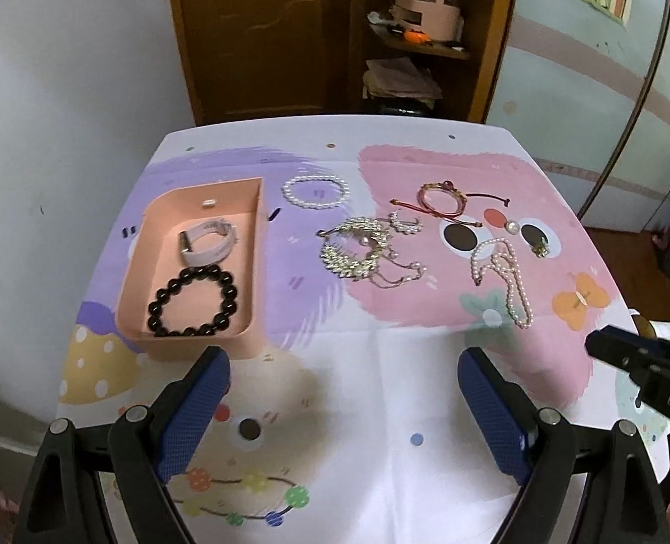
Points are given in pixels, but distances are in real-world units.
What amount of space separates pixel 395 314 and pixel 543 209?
0.29 metres

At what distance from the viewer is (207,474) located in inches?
7.34

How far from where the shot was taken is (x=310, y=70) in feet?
4.33

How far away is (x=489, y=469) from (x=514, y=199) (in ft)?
1.14

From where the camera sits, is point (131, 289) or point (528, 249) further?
point (528, 249)

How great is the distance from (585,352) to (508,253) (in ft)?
0.48

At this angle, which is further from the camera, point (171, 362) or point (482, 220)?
point (482, 220)

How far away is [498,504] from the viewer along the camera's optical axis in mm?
169

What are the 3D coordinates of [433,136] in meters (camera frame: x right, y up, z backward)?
(0.165, 0.228, -0.468)

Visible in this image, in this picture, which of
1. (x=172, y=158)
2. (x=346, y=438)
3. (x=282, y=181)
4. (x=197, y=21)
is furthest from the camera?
(x=197, y=21)

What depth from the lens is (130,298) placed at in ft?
0.78

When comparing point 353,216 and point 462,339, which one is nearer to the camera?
point 462,339

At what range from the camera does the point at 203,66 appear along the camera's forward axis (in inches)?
48.79

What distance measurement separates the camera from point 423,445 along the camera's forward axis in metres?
0.20

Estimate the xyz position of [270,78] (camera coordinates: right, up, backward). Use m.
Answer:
(-0.335, 0.987, -1.346)

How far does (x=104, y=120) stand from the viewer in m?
0.75

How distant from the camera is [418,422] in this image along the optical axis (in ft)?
0.71

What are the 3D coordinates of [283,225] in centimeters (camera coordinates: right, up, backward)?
(-5.7, 5.0, -33.5)

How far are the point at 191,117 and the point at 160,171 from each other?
52.88 inches

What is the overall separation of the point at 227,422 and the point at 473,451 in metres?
0.20

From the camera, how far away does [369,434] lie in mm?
211

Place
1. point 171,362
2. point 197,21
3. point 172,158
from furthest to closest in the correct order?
point 197,21 > point 172,158 > point 171,362

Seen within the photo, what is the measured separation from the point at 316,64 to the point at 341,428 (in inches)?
62.12
